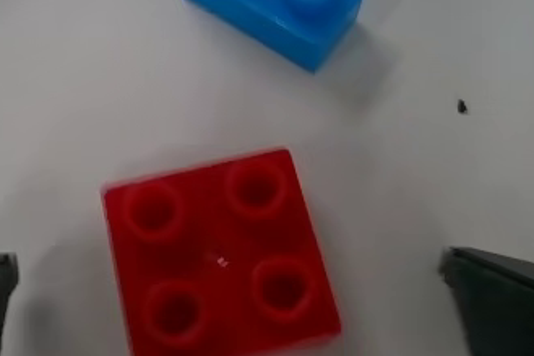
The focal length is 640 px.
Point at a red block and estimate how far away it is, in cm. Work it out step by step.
Pixel: (223, 283)
Endpoints: (118, 286), (315, 243)
Size in pixels = sqrt((315 - 118)^2 + (286 - 243)^2) = 202 px
Real size ≈ 3.2 cm
Depth = focal length * real size / size in pixels = 640 * 3.2 / 202 = 10.1 cm
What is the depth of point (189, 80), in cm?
13.5
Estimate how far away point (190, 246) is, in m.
0.10
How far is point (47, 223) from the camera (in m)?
0.12
